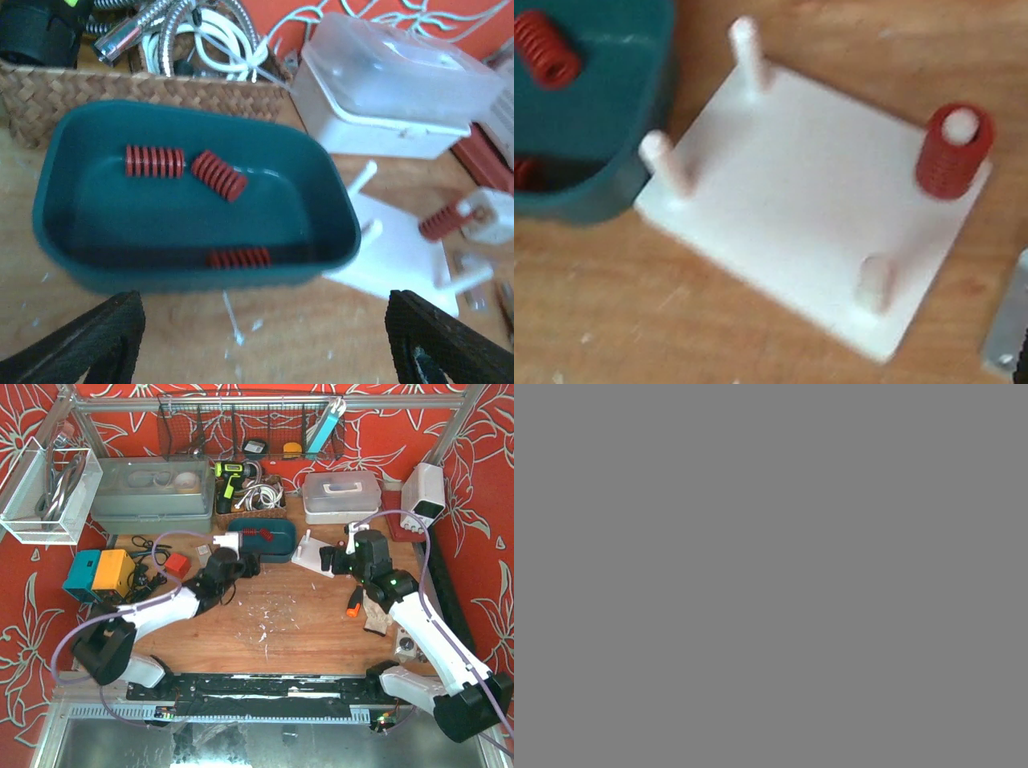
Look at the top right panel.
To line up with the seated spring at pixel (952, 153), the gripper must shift right.
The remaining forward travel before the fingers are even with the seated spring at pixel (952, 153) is 184 mm.
